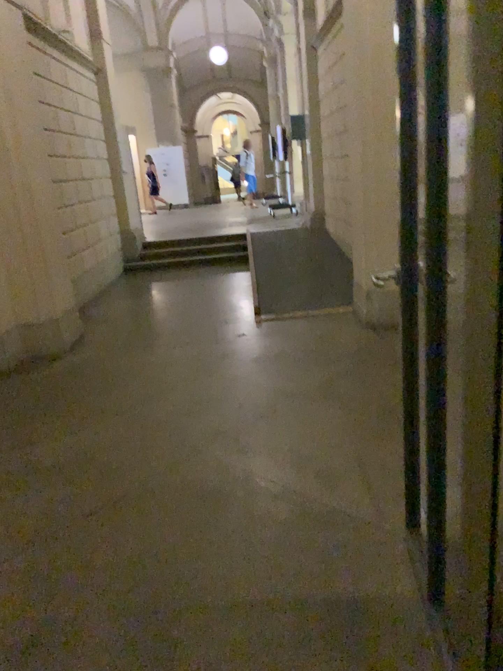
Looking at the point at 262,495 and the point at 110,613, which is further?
the point at 262,495

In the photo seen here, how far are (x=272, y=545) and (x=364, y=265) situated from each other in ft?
10.3

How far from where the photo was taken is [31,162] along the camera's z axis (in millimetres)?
4637

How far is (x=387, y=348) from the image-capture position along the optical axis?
424 centimetres

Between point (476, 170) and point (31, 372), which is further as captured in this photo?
point (31, 372)

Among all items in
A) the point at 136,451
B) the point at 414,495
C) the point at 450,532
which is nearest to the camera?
the point at 450,532

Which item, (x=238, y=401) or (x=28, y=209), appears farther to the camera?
(x=28, y=209)

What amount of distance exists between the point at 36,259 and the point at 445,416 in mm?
4376

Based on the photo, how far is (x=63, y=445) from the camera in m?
3.16

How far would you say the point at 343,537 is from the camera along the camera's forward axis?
7.12 feet

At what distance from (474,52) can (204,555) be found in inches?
74.0

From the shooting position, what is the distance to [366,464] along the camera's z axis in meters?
2.68

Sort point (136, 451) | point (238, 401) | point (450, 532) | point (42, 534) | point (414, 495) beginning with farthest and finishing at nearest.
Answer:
point (238, 401) → point (136, 451) → point (42, 534) → point (414, 495) → point (450, 532)

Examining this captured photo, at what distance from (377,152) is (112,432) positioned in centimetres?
294

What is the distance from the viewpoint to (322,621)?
70.3 inches

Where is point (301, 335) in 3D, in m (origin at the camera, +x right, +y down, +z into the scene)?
(0.43, 0.06, 4.69)

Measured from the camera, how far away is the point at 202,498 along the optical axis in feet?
8.29

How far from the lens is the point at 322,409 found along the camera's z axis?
3314mm

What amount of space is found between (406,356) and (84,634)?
142cm

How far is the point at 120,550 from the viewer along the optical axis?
2219 millimetres

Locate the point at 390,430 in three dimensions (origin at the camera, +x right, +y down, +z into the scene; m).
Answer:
(0.76, 0.55, 3.00)

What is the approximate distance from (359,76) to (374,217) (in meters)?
1.16

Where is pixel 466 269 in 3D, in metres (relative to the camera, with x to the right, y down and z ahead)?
(0.42, -0.11, 1.09)
